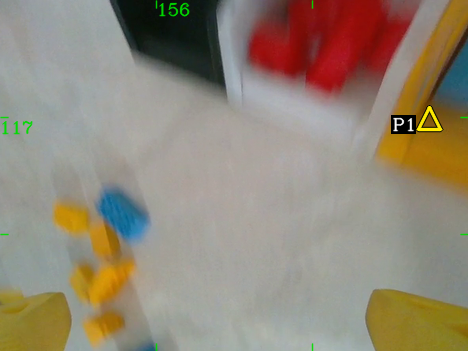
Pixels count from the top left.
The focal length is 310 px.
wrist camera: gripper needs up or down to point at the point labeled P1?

up

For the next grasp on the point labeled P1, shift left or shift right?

right

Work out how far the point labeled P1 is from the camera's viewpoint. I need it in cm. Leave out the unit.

18.7

